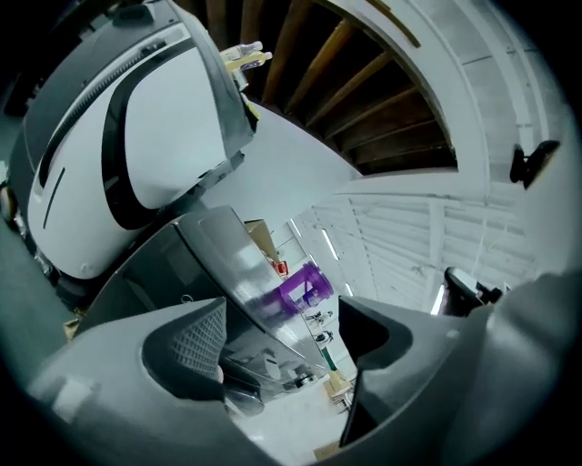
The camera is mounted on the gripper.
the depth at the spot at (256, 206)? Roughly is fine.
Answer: 5 feet
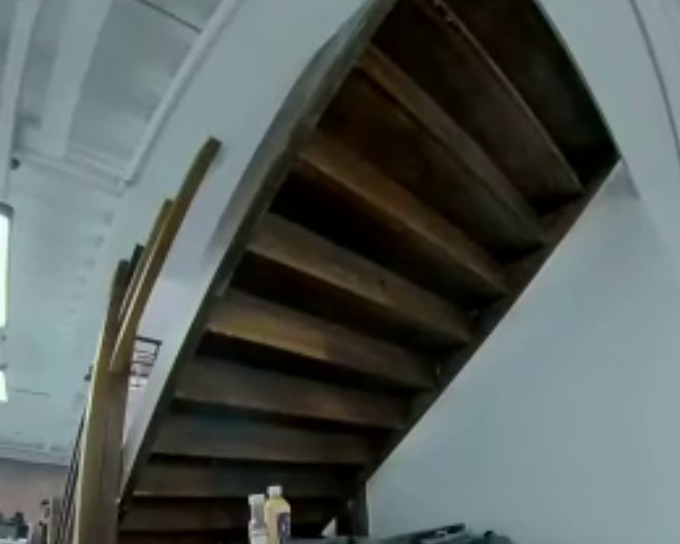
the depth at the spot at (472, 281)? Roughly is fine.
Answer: 5 feet
